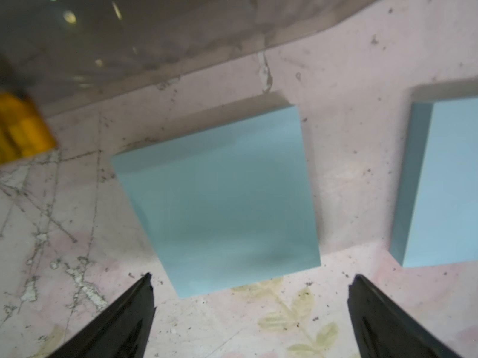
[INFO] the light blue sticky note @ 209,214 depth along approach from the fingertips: 0.011 m
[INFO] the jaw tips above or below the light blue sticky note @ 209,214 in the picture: below
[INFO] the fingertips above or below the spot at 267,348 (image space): above
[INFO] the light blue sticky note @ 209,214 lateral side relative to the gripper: left
